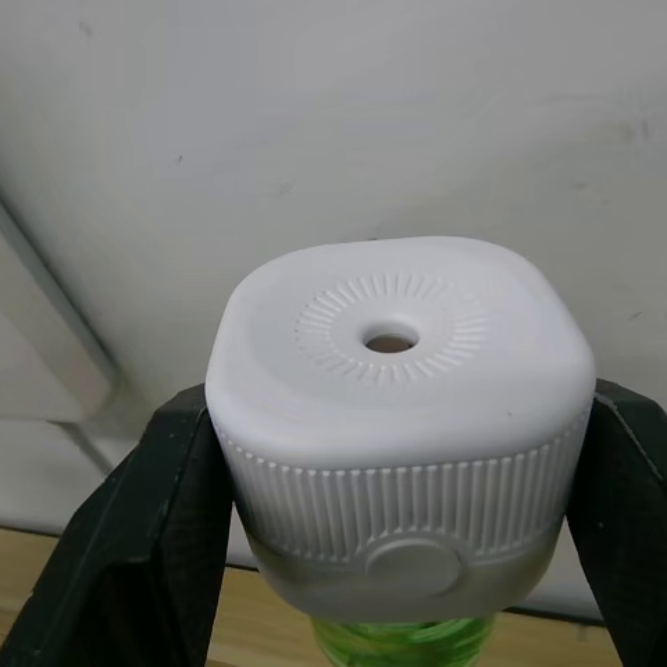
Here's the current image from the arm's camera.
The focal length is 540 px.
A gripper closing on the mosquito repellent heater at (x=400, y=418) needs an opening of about 2.0 inches.
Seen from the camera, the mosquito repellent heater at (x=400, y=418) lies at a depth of 2.6 inches.
